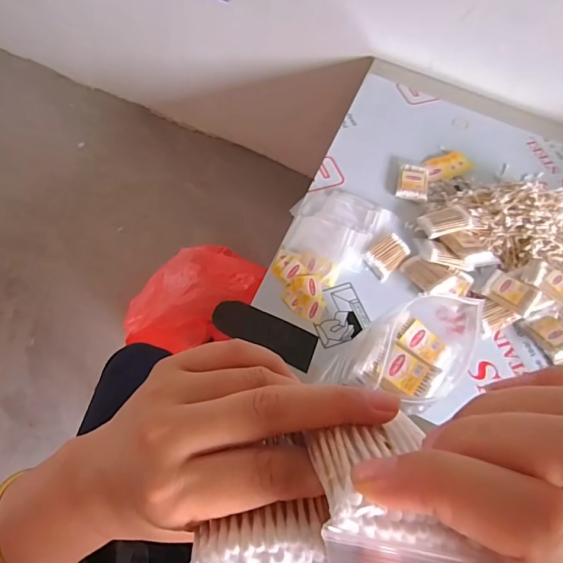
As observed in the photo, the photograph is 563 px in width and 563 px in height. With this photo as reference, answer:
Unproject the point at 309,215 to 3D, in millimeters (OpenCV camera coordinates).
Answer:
(46, -119, 780)

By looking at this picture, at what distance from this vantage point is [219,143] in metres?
1.43

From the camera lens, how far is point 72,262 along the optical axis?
1148mm

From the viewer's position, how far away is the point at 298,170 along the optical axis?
1.34 m

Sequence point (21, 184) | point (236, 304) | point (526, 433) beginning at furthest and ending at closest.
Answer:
point (21, 184)
point (236, 304)
point (526, 433)

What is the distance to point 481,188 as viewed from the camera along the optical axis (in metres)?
0.84

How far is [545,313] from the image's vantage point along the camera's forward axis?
2.489 feet

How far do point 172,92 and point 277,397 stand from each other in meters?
1.44

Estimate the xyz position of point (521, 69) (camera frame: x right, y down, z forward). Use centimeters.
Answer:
(49.1, -43.9, 94.2)

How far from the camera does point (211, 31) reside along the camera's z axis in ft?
3.98

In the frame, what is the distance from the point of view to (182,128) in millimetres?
1452

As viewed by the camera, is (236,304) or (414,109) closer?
(236,304)

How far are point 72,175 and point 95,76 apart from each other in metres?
0.41

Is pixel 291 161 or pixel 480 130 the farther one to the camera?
pixel 291 161

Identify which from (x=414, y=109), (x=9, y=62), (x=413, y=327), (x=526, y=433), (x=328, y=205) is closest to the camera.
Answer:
(x=526, y=433)

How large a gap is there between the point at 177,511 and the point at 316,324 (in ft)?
1.80

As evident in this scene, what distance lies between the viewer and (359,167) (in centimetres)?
86.1

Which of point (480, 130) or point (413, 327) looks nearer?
point (413, 327)

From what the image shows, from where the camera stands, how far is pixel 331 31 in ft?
3.43

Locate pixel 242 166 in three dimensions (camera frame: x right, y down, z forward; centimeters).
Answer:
(-13.2, -37.2, 138.3)

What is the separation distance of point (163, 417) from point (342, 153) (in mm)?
779

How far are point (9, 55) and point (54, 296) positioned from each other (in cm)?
110.9

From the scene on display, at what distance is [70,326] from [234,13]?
0.95 meters
